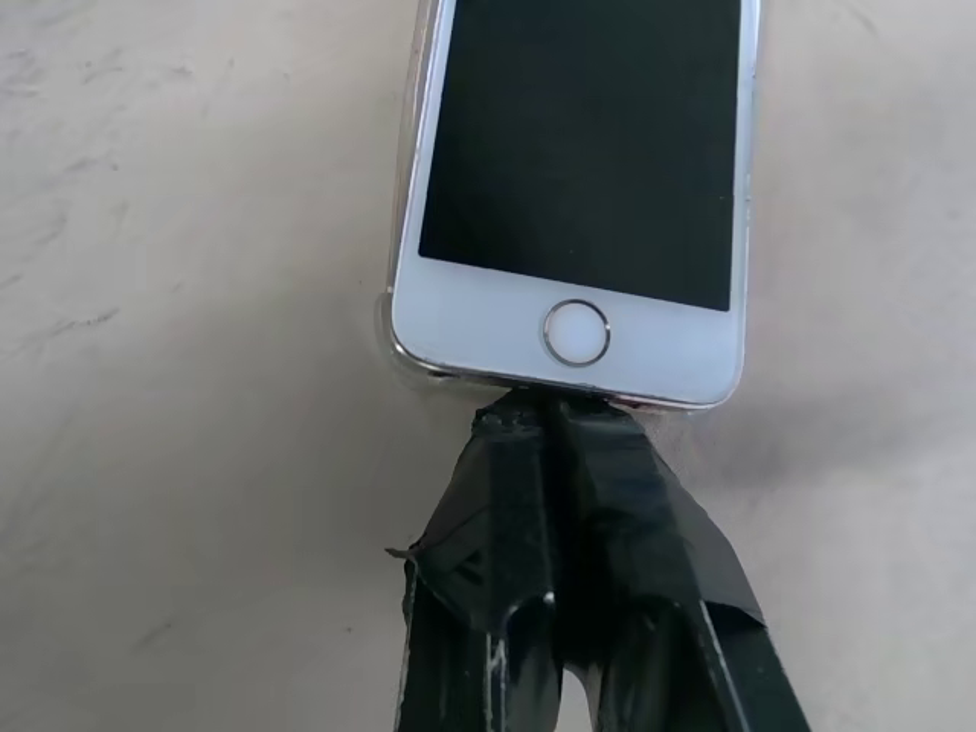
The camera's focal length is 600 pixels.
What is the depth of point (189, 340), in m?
0.09
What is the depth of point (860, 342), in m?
0.11
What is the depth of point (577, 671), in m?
0.07
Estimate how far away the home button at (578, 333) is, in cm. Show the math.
Real size ~ 1.1 cm
Endpoints: (543, 333), (609, 333)
Apparent size = 609 - 543 = 66 px
Distance from the camera = focal length * real size / apparent size = 600 * 1.1 / 66 = 10.0 cm
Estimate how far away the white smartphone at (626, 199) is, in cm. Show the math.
Real size ~ 5.8 cm
Endpoints: (406, 189), (747, 205)
Apparent size = sqrt((747 - 406)**2 + (205 - 189)**2) = 341 px
Distance from the camera = focal length * real size / apparent size = 600 * 5.8 / 341 = 10.2 cm
